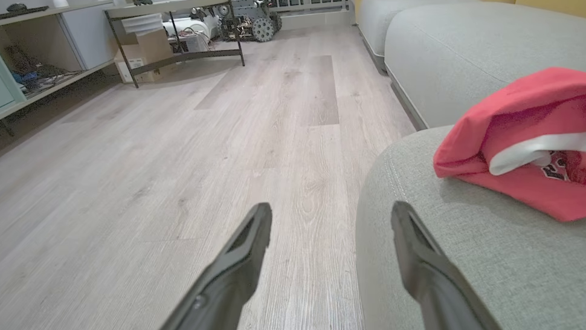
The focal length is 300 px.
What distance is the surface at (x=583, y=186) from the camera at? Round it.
0.2 m
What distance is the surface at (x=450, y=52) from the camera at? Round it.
0.8 m
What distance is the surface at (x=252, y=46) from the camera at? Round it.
2.9 m
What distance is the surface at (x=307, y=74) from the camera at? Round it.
1.9 m
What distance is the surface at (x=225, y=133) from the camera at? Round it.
1.3 m
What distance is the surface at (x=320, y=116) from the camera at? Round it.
1.4 m
